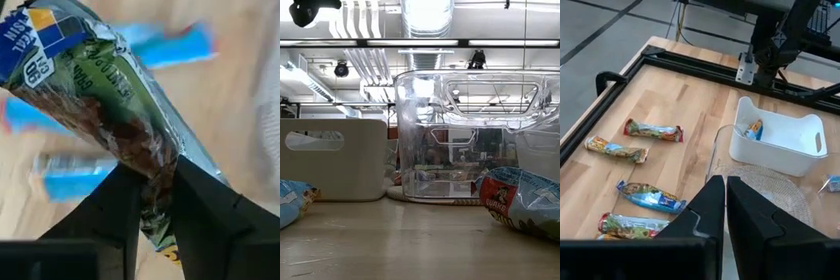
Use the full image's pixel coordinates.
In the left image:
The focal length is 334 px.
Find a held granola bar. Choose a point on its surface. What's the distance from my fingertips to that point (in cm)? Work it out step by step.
Where the fingertips would meet: pixel (160, 172), depth ≈ 10.9 cm
Held granola bar: pixel (101, 87), depth ≈ 8.5 cm
Forward = object depth - fingertip depth = 8.5 - 10.9 = -2.4 cm
Right of the fingertips ≈ -1.7 cm
Down from the fingertips ≈ -2.6 cm
Distance = sqrt(forward^2 + right^2 + down^2) = sqrt((-2.4)^2 + (-1.7)^2 + (-2.6)^2) = 3.9 cm
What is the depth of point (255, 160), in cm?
28.1
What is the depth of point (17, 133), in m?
0.284
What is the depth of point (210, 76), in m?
0.284
